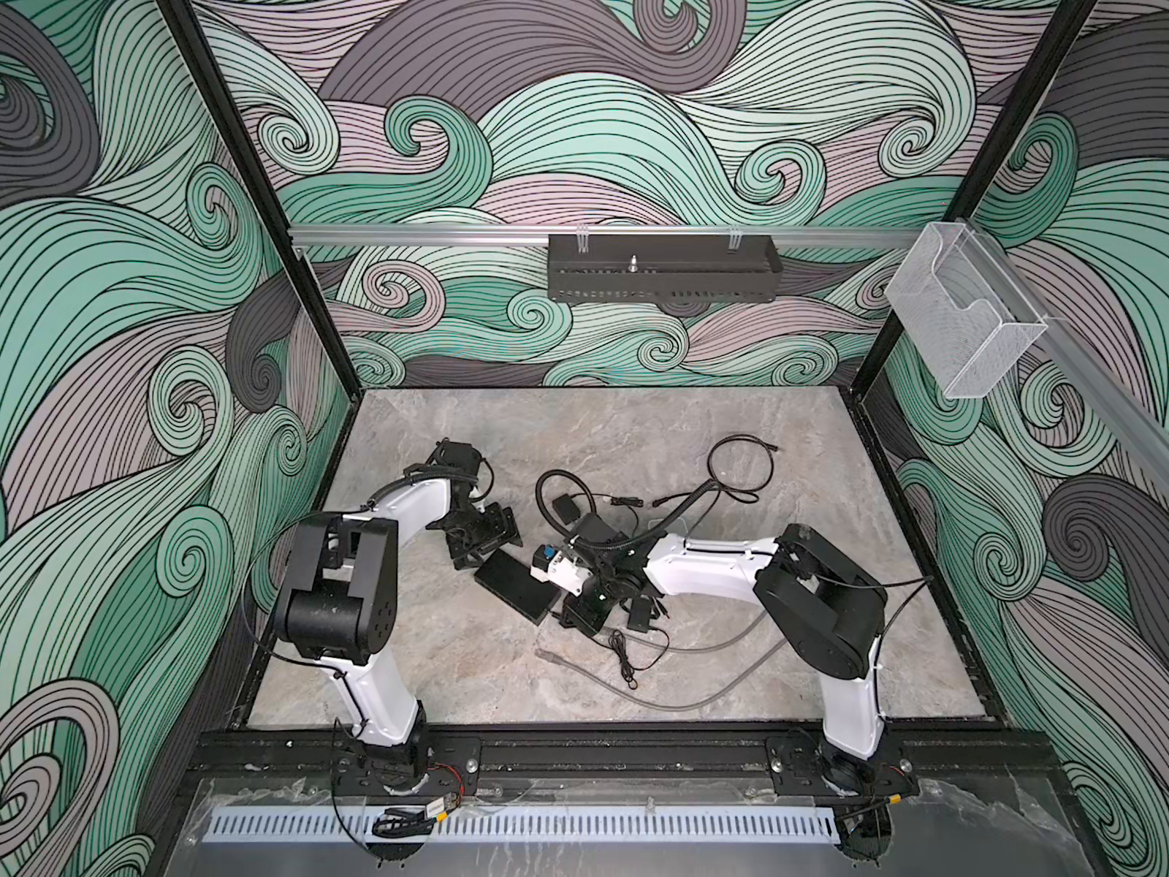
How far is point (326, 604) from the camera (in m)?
0.490
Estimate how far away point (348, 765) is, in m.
0.731
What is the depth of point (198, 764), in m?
0.755
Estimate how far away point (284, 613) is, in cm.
49.2
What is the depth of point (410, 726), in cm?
64.8
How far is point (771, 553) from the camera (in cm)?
53.7
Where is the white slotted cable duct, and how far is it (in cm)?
(642, 824), 70.8 cm
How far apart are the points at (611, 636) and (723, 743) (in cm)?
21.9
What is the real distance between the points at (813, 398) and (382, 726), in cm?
108.1
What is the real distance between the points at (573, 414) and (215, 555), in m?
0.706
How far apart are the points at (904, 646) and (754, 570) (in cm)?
52.7
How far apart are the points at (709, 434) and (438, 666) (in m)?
0.707
